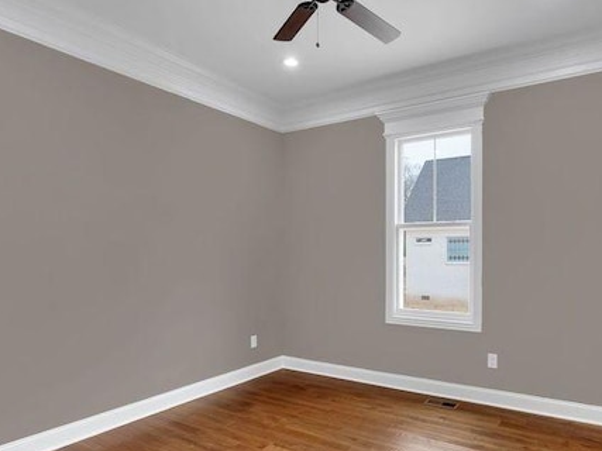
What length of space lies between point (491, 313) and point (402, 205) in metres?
1.37

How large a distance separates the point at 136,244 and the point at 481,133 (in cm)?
307

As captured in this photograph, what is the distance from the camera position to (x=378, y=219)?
13.7 ft

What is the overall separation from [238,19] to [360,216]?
2.09m

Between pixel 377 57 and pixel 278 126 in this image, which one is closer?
pixel 377 57

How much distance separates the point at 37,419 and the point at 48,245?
3.76 feet

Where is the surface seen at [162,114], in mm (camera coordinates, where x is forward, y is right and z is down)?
(3786, -1156, -935)

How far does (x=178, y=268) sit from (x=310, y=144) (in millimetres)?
1992

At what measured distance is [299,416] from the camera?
10.8ft

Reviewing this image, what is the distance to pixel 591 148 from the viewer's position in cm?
300

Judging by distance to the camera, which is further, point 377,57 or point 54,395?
point 377,57

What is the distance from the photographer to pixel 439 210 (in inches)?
152

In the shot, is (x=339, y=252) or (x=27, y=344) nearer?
(x=27, y=344)

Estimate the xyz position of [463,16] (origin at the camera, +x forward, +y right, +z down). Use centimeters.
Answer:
(290, 115, -147)

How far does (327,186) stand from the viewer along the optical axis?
4.55 meters

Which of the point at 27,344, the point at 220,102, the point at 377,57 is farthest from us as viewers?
the point at 220,102

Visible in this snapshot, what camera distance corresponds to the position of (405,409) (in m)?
3.33

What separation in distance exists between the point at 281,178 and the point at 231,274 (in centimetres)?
132

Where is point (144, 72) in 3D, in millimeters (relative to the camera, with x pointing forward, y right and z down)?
(3655, -1251, -1238)

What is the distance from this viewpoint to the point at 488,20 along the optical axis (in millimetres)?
2921

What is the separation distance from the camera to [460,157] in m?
3.75

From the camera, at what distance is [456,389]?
3.51 m

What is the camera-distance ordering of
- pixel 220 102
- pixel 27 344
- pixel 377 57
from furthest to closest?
1. pixel 220 102
2. pixel 377 57
3. pixel 27 344
